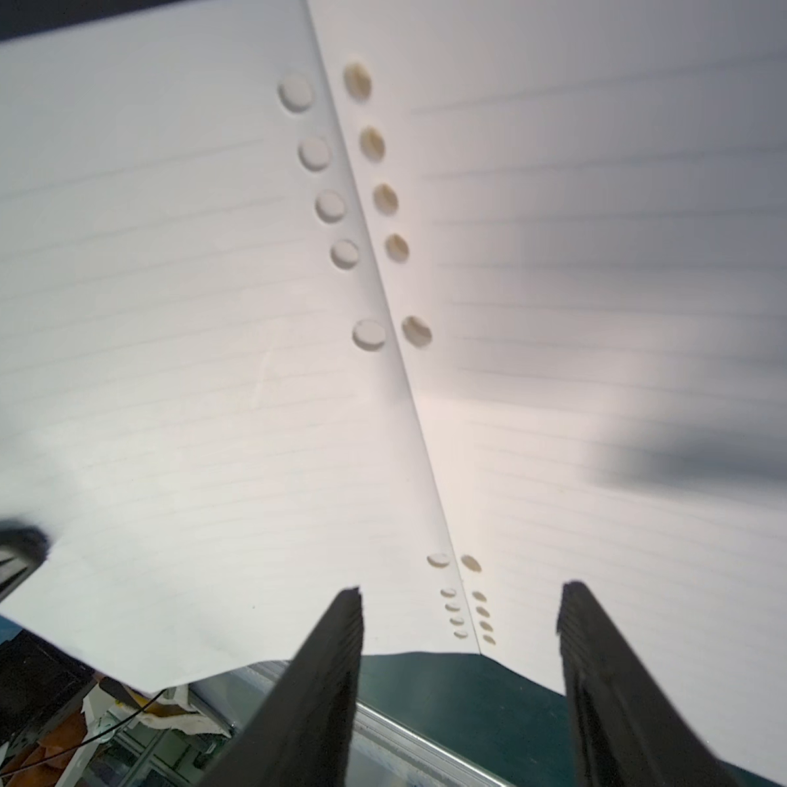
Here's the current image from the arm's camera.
[request] A person facing the same way as the camera: which side of the white page at (96, 367) is the notebook at (454, 307) on for them, left or right?
[reply] right
[request] So that the arms' paths don't cross, which object should the right-hand arm in the image handle, the white page at (96, 367) or the notebook at (454, 307)?
[reply] the notebook
